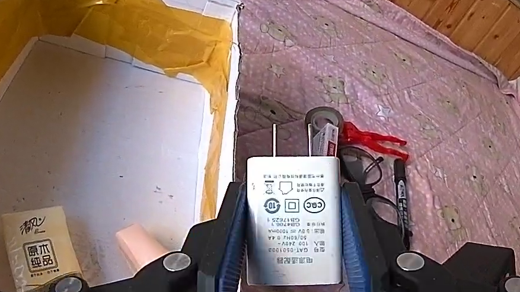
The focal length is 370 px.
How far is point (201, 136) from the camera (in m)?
0.369
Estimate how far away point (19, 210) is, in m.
0.227
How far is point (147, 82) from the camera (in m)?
0.387
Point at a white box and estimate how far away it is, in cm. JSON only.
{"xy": [79, 126], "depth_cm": 30.8}
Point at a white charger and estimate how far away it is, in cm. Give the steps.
Position in the image: (293, 236)
Edge pixels: (248, 205), (339, 205)
Size in pixels = 339 - 248 = 91 px
Physical size ≈ 2.8 cm
Distance = focal length * physical size / size in pixels = 370 * 2.8 / 91 = 11.4 cm
